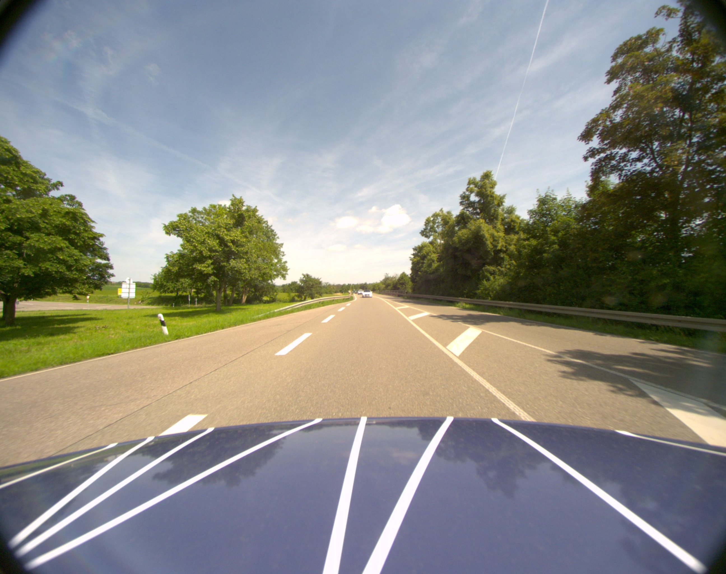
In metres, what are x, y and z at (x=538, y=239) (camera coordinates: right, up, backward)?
(11.34, 3.27, -16.61)

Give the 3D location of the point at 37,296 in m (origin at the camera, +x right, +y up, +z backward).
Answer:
(-31.25, -0.65, -24.37)

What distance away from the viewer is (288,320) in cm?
1424

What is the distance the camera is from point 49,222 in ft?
40.6

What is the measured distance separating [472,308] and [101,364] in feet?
65.5

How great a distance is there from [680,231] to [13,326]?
38.7m

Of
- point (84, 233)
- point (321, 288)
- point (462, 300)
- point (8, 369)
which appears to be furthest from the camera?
point (321, 288)

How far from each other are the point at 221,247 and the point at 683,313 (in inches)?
1090

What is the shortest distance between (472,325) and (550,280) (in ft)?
22.4

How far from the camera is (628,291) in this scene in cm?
1045

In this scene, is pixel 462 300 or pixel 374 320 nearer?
pixel 374 320

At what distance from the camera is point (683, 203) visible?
28.2 ft

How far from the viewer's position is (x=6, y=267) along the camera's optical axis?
1057 centimetres

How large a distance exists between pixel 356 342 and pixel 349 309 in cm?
1175

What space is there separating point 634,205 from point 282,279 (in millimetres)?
41397

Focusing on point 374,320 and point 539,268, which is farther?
point 539,268

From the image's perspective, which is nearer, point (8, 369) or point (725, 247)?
point (8, 369)

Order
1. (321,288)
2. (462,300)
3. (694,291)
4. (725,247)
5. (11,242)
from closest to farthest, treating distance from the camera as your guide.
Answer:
(725,247) < (694,291) < (11,242) < (462,300) < (321,288)

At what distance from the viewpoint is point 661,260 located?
31.8 ft

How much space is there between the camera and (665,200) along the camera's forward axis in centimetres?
980

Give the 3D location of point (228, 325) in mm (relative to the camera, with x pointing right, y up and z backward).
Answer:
(-6440, -1680, -12097)

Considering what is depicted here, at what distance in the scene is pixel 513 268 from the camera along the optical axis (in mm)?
19559

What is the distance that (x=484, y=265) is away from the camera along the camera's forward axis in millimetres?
24702
